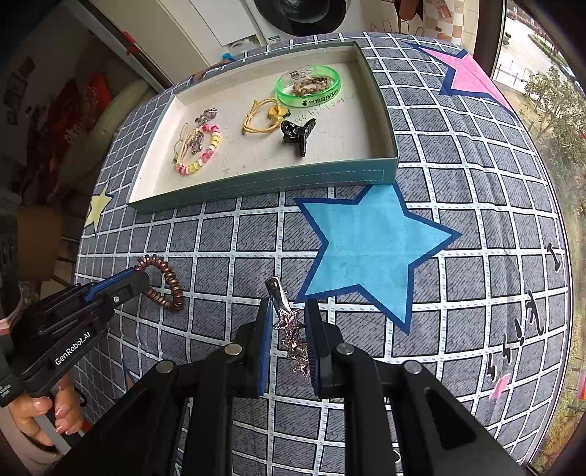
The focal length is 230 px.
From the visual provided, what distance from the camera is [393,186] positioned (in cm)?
16.5

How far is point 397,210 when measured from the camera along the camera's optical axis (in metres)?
0.159

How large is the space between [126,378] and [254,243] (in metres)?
0.254

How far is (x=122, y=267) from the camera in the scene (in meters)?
0.247

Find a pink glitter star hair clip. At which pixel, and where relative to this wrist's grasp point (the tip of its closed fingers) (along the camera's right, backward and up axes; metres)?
(293, 330), offset (0.002, 0.009, -0.008)

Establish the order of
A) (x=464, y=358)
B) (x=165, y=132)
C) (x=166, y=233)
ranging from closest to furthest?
(x=464, y=358) → (x=166, y=233) → (x=165, y=132)

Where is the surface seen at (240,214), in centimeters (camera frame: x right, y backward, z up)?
(-4.3, -20.2, 3.3)

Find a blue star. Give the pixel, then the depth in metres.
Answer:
(369, 249), 0.160 metres

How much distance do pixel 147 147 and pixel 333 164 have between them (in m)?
0.257

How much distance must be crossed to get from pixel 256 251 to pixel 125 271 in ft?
0.401

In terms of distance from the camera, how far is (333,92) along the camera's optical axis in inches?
7.60

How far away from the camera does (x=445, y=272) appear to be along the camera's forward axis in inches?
5.39

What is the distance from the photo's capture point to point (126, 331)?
218 millimetres

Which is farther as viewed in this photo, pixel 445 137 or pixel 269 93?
pixel 269 93

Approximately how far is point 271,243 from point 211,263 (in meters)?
0.061

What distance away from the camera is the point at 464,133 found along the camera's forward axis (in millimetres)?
150

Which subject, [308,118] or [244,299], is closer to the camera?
[244,299]

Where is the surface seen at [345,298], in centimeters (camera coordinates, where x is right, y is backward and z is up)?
(4.3, -15.7, -3.5)

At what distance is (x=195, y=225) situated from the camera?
0.216 meters
